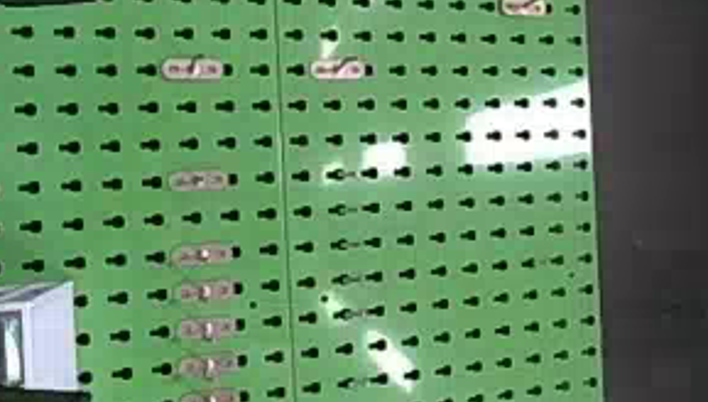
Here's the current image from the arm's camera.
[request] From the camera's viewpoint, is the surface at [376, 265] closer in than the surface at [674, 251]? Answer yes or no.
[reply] Yes.
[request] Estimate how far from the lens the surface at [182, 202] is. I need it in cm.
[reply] 69.8 cm.
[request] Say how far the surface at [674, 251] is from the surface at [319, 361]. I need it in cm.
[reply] 67.8 cm.
